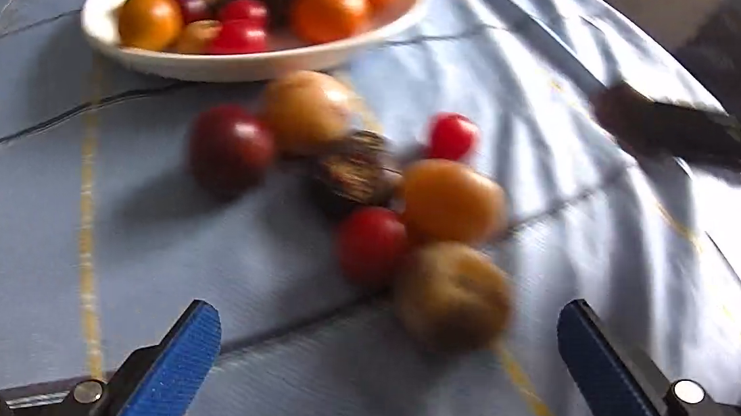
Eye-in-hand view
Looking at this image, is the cherry tomato at (373, 240) too wide for a gripper whose fingers open to 0.04m? -> nope
Please state how far the dark wrinkled fruit at (354, 173) has to travel left/right, up/down and forward/back, in directions relative to the camera, to get to the cherry tomato at (373, 240). Report lengths in m. -> right 0.009m, down 0.026m, back 0.023m
